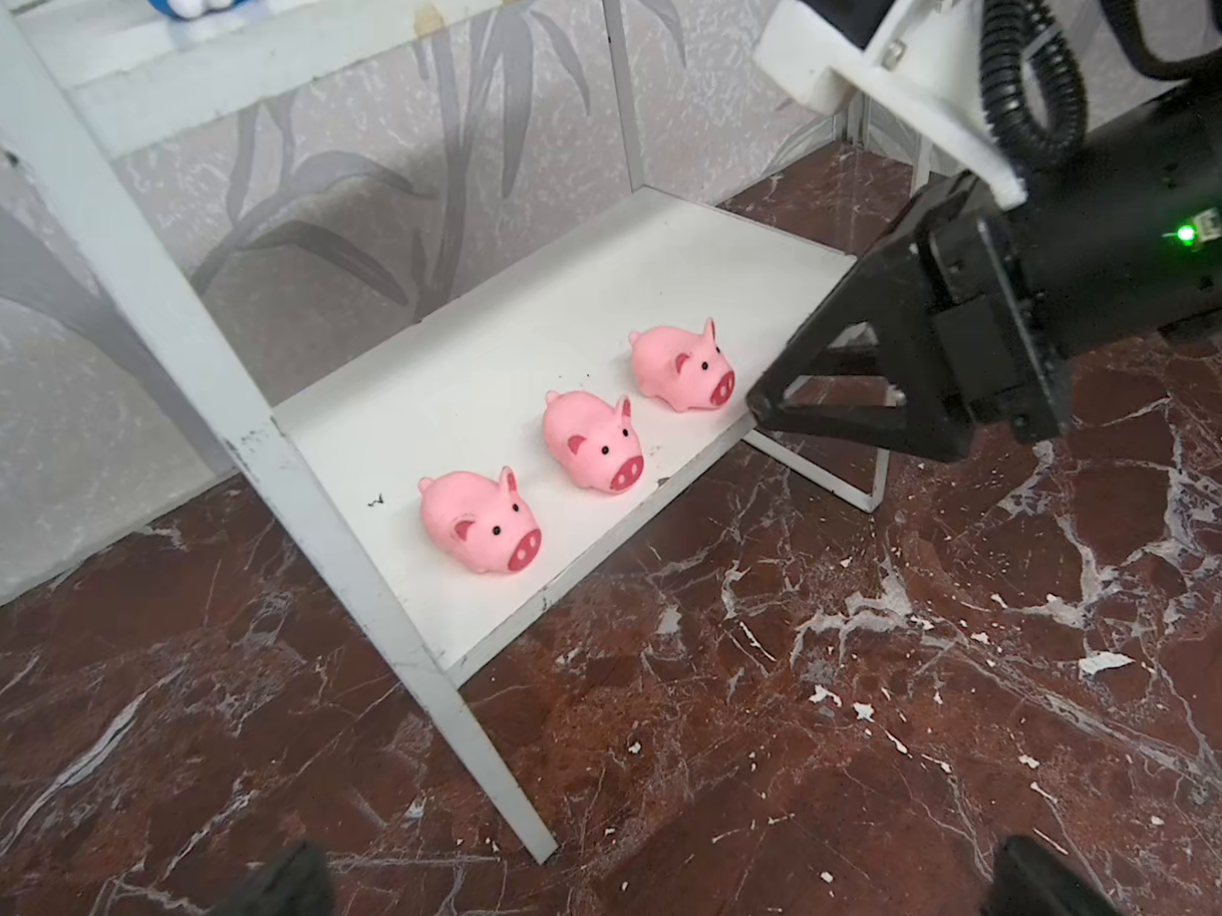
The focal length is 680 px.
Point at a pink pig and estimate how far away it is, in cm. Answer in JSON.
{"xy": [479, 522], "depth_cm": 24.2}
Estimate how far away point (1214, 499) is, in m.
0.426
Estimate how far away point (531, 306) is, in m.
0.376
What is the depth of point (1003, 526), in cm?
43.5
